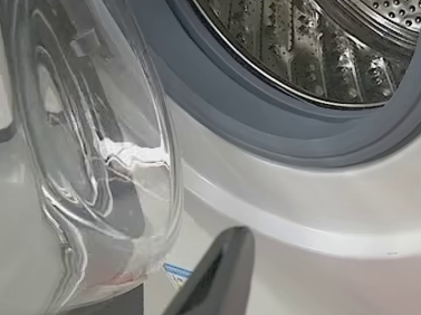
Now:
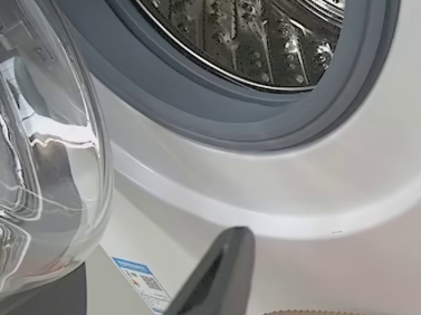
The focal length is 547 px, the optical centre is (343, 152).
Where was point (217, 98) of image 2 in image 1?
[275, 111]
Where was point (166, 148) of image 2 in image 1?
[223, 157]
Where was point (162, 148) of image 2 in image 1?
[218, 157]
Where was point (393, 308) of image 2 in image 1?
out of view
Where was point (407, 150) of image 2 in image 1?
out of view
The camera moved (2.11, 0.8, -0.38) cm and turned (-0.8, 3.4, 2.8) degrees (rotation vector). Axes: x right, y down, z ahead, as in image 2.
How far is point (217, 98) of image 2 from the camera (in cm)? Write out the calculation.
Same point in image 1: (275, 111)
Lens distortion: small
Without the rotation = (275, 111) rotated by (0.8, -3.4, -2.8) degrees = (240, 107)
Shift in x = 240 - 217 = 23 px
Pixels from centre = 240 - 343 = -103 px
Depth = (focal length * move right - pixels from centre * move ahead) / shift = (547 * 2.11 - (-103) * (-0.38)) / 23 = (1154.17 - 39.14) / 23 = 1115.03 / 23 = 48.5 cm
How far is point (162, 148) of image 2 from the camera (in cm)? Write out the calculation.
Same point in image 1: (218, 157)
Lens distortion: small
Without the rotation = (218, 157) rotated by (0.8, -3.4, -2.8) degrees = (184, 156)
Shift in x = 184 - 162 = 22 px
Pixels from centre = 184 - 343 = -159 px
Depth = (focal length * move right - pixels from centre * move ahead) / shift = (547 * 2.11 - (-159) * (-0.38)) / 22 = (1154.17 - 60.42) / 22 = 1093.75 / 22 = 49.7 cm
